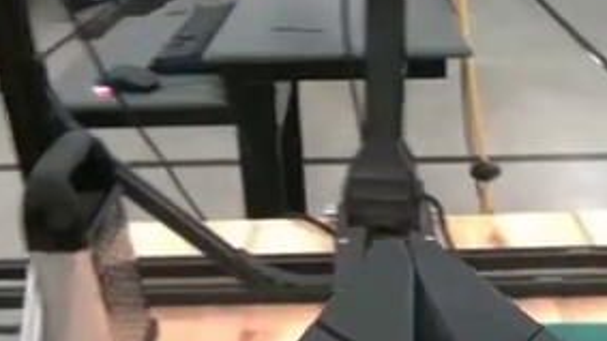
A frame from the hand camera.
need distance the point at [333, 119] to the point at [170, 273]
(in metres) Return JSON.
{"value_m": 2.64}
need distance the point at [533, 176] to the point at [335, 101]
(in metres) Return JSON.
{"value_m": 1.17}
need distance the point at [264, 127] to the point at [522, 20]
(in metres) Return JSON.
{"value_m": 4.26}
Camera distance of the point at [170, 273] (metres)? Return JSON.
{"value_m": 0.84}
So how far away from us is the point at [333, 119] in this picture (metres)? Return JSON.
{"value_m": 3.44}
Give the depth of the point at [191, 67] relative to the camera. (in metres) Return JSON.
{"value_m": 1.32}
how far away is the point at [533, 176] from the camera in this shot
(in metres) Return JSON.
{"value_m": 2.88}
Which is the closer of the two, the point at [522, 20] or the point at [335, 101]? Return JSON.
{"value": "point at [335, 101]"}
